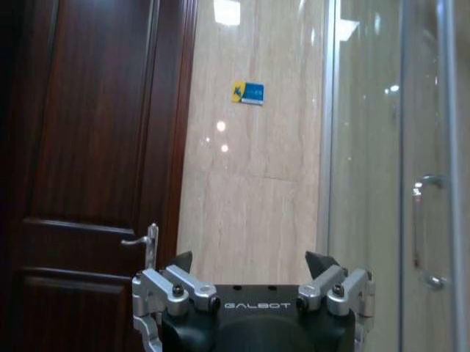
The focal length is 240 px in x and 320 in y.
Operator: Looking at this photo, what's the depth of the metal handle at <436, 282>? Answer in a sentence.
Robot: In this image, the depth of the metal handle at <436, 282> is roughly 40.9 centimeters.
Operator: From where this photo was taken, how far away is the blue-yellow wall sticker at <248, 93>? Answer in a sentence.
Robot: The blue-yellow wall sticker at <248, 93> lies at roughly 90.4 centimeters from the camera.
